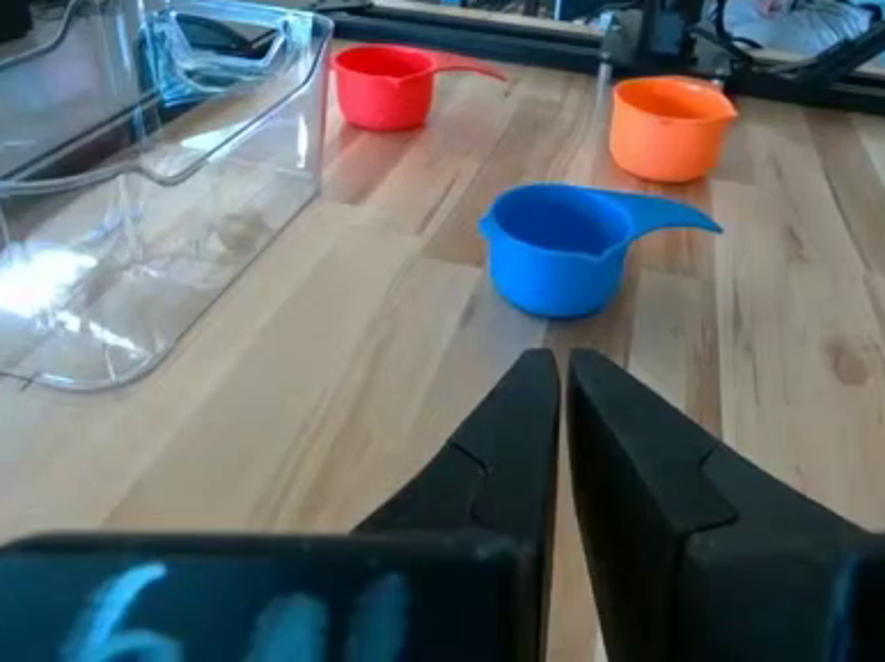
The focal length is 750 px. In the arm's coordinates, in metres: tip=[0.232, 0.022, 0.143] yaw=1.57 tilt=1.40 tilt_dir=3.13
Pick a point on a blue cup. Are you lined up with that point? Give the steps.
Blue cup: at (558, 227)
Where the gripper would land if lowered straight down: below the image
Error right in the image ≈ 0.030 m
Error up in the image ≈ 0.289 m
Image right, in the arm's axes = (cos(yaw), sin(yaw)) = (cos(1.57), sin(1.57)) = (0.001, 1.000)
Image up, in the arm's axes = (-sin(yaw), cos(yaw)) = (-1.000, 0.001)
Move = error right · image right + error up · image up = 0.030 · (0.001, 1.000) + 0.289 · (-1.000, 0.001) = (-0.289, 0.030) m
New position = tip + move = (0.232, 0.022) + (-0.289, 0.030) = (-0.057, 0.052) m
Length of the move = √((-0.289)² + 0.030²) = 0.291 m
Lined up (within 0.02 m)? 0.291 ≥ 0.02, so no
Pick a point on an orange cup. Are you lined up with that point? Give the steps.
Orange cup: at (670, 147)
Where the gripper would land if lowered straight down: below the image
Error right in the image ≈ 0.113 m
Error up in the image ≈ 0.394 m
Image right, in the arm's axes = (cos(yaw), sin(yaw)) = (cos(1.57), sin(1.57)) = (0.001, 1.000)
Image up, in the arm's axes = (-sin(yaw), cos(yaw)) = (-1.000, 0.001)
Move = error right · image right + error up · image up = 0.113 · (0.001, 1.000) + 0.394 · (-1.000, 0.001) = (-0.394, 0.113) m
New position = tip + move = (0.232, 0.022) + (-0.394, 0.113) = (-0.162, 0.135) m
Length of the move = √((-0.394)² + 0.113²) = 0.410 m
Lined up (within 0.02 m)? 0.410 ≥ 0.02, so no
